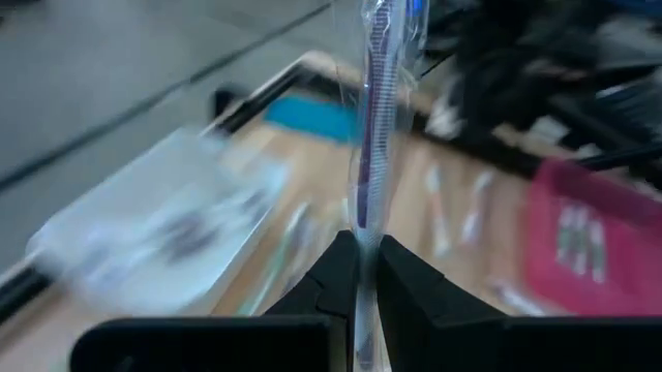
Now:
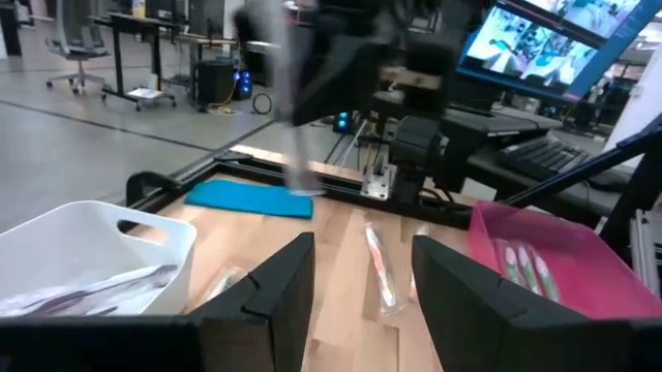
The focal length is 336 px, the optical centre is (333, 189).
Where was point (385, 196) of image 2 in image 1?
[452, 135]
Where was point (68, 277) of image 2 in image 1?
[178, 190]
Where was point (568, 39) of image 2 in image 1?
out of view
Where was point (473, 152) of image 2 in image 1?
[560, 89]
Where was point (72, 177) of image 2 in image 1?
[141, 49]
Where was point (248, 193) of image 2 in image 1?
[320, 115]
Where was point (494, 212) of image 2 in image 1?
[564, 172]
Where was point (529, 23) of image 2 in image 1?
out of view
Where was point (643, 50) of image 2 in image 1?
out of view
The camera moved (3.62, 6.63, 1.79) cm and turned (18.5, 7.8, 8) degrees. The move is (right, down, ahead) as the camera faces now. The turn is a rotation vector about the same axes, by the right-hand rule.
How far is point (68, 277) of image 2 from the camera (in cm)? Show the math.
Same point in image 1: (178, 190)
Lens distortion: small
Without the rotation = (178, 190) rotated by (-18.5, -7.8, -8) degrees = (115, 336)
Shift in y = 336 − 277 = 59 px
Pixels from centre = 336 − 189 = 147 px
Depth = (focal length × move down − pixels from centre × move ahead) ÷ shift = (336 × 6.63 − 147 × 1.79) ÷ 59 = (2227.68 − 263.13) ÷ 59 = 1964.55 ÷ 59 = 33.3 cm
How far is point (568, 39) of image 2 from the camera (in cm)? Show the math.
Same point in image 1: out of view, so can't triangulate
Depth by eye ≈ 91.0 cm
